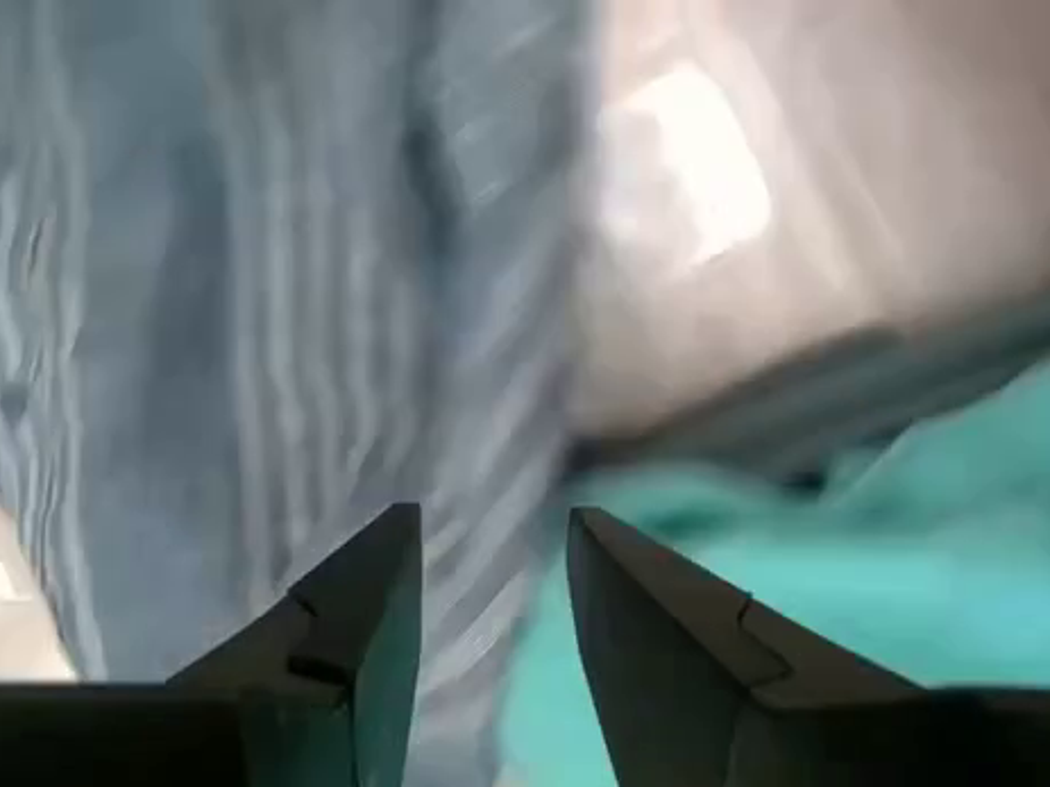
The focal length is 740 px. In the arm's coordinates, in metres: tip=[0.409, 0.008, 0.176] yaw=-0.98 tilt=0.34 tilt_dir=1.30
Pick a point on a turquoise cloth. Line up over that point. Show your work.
Turquoise cloth: pixel (1032, 522)
Spot straight below the gripper: (556, 412)
Gap right in the image ≈ 0.134 m
Gap up in the image ≈ -0.023 m
Image right, in the arm's axes = (cos(yaw), sin(yaw)) = (cos(-0.98), sin(-0.98)) = (0.557, -0.830)
Image up, in the arm's axes = (-sin(yaw), cos(yaw)) = (0.830, 0.557)
Move = gap right × image right + gap up × image up = 0.134 × (0.557, -0.830) + (-0.023) × (0.830, 0.557) = (0.056, -0.124) m
Target = tip + move = (0.409, 0.008) + (0.056, -0.124) = (0.465, -0.116) m
Length of the move = √(0.056² + (-0.124)²) = 0.136 m
Lined up already (within 0.02 m)? 0.136 ≥ 0.02, so no
